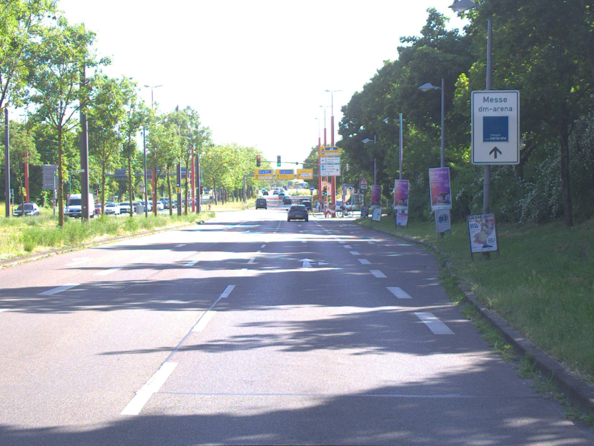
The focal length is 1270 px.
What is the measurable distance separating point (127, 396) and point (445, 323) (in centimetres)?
730

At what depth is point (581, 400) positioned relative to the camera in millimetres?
9745

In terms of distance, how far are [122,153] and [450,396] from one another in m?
46.6

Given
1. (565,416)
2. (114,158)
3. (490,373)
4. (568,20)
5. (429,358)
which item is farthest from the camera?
(114,158)

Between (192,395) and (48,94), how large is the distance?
35198mm

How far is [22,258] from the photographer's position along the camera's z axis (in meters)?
31.3

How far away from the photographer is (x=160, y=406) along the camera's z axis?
960 centimetres

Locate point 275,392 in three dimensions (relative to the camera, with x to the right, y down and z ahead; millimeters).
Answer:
(-173, 1367, 10344)

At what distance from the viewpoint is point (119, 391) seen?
33.6 ft

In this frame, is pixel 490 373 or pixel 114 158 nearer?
pixel 490 373

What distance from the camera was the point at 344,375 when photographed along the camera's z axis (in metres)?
11.4

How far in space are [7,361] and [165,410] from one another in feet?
10.3

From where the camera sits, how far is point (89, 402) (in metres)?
9.65

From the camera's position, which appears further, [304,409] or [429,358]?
[429,358]

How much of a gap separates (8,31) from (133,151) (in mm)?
40149

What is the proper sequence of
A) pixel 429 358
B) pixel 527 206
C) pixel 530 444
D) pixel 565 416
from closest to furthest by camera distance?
pixel 530 444
pixel 565 416
pixel 429 358
pixel 527 206

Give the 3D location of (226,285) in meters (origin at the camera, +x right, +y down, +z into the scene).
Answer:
(-1.30, 1.14, 23.37)

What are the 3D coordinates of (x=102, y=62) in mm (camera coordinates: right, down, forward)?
(-6722, -5490, 43808)

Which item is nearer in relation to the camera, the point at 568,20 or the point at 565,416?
the point at 565,416

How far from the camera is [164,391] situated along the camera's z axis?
404 inches

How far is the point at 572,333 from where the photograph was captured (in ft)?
42.9

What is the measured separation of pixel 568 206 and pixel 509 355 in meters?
33.7

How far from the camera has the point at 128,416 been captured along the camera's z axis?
9.01m
